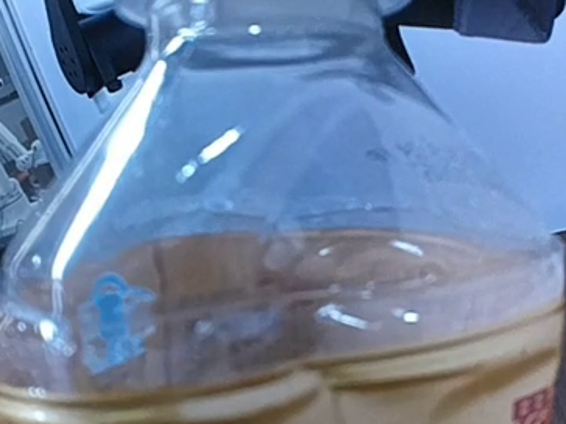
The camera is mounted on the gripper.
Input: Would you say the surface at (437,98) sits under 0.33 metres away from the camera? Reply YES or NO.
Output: NO
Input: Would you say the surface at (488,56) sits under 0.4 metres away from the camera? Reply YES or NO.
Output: NO
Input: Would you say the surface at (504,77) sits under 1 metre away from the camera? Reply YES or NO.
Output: YES
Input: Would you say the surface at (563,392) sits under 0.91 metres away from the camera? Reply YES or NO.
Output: YES
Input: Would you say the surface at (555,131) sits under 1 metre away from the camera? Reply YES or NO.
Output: YES
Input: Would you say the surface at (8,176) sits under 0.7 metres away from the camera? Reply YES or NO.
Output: NO
